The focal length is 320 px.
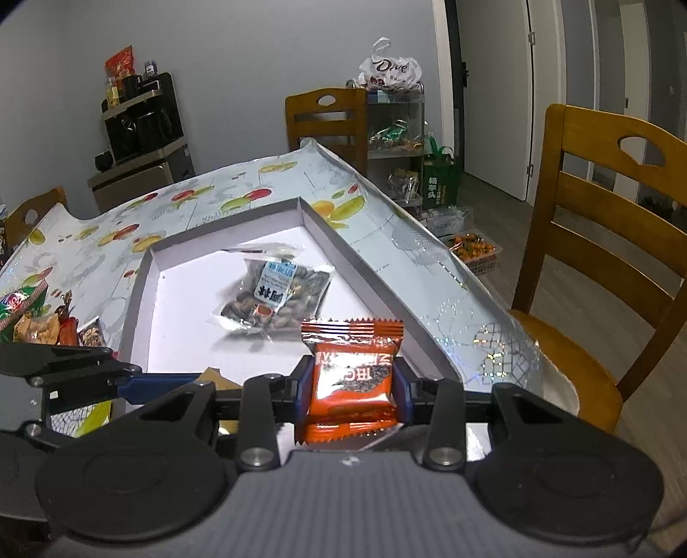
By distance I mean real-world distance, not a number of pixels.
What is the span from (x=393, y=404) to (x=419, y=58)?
67.62 inches

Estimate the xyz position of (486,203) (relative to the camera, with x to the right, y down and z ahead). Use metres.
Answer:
(1.056, -0.649, 2.245)

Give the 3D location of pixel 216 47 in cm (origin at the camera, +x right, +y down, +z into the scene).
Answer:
(-62.7, -112.6, 108.6)

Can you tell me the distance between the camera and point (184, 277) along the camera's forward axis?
320 mm

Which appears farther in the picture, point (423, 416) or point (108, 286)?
point (108, 286)

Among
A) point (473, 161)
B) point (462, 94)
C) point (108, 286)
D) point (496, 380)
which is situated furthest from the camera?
point (473, 161)

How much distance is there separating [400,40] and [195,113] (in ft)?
3.51

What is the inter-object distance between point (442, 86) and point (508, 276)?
3.506ft

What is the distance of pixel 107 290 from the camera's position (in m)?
0.34

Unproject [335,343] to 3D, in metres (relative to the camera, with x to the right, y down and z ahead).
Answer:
(-0.007, 0.027, 0.152)

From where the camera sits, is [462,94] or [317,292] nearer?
[317,292]

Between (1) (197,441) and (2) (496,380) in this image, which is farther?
(2) (496,380)

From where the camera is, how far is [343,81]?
131.5cm

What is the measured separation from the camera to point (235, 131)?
1354mm

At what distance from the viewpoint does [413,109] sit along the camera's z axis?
134.0 cm

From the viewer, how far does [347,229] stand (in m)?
0.35

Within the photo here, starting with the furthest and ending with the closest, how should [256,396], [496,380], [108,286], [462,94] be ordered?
[462,94] > [108,286] > [496,380] > [256,396]

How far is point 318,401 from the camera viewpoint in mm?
123

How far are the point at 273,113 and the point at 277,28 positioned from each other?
0.44 m

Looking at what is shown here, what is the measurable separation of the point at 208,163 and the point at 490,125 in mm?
2203

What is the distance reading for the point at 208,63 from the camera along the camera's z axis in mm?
1122

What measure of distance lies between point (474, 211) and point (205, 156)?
5.899 ft

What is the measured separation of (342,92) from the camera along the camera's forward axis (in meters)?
1.19
